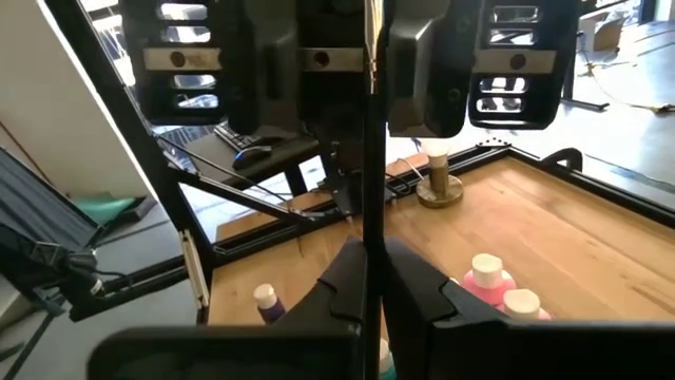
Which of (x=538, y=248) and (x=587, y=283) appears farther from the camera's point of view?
(x=538, y=248)

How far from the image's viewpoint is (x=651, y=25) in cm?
413.1

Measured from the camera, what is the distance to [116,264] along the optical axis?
2.569 meters

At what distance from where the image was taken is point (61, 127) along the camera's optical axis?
9.937 feet

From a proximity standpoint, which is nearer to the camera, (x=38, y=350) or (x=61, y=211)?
(x=38, y=350)

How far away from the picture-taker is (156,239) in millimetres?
2762

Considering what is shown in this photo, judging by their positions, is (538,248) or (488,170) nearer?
(538,248)

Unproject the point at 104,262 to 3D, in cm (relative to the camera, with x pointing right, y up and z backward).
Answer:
(-187.2, -56.3, -264.7)

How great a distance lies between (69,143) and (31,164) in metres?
0.359

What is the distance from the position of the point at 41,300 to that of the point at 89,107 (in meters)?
1.675

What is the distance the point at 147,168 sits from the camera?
599 mm

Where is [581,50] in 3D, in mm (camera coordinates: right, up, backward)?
(2672, 1577, -3820)

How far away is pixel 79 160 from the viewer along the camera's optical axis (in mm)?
3170

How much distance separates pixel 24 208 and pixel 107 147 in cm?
97.0

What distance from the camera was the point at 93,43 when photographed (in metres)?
0.511

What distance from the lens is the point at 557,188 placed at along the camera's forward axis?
2.162 feet

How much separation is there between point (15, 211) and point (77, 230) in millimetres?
506

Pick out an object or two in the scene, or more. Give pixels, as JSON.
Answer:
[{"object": "paintbrush", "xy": [367, 137]}]
